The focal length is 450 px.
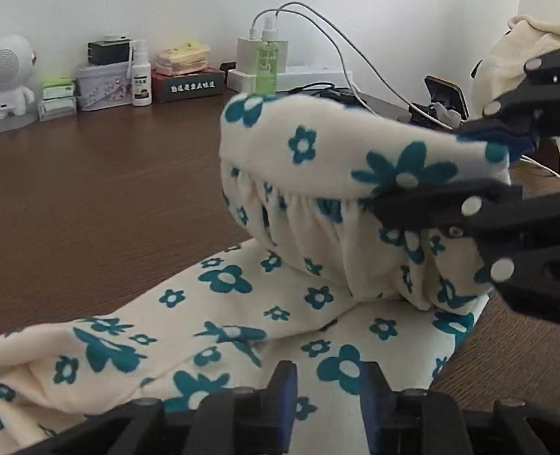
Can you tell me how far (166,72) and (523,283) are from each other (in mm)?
649

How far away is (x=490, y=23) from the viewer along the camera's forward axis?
1.07 metres

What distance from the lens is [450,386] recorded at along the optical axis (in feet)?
0.66

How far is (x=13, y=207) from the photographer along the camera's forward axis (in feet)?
1.12

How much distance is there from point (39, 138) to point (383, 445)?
53.8cm

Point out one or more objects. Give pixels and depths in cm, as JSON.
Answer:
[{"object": "bench", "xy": [59, 205], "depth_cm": 34.3}]

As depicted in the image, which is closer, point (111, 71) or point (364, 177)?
point (364, 177)

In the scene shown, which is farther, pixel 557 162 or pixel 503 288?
pixel 557 162

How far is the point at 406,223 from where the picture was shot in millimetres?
161

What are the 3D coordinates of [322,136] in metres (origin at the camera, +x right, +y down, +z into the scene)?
(0.016, -0.034, 0.166)

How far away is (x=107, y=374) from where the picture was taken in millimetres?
162

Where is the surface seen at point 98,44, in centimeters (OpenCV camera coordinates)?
(-26.8, -27.0, 57.8)

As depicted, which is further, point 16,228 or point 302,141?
point 16,228

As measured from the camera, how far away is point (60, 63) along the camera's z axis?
599mm

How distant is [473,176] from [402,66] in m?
0.94

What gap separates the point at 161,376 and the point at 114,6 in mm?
635

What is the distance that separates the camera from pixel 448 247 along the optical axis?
0.563 feet

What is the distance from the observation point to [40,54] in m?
0.57
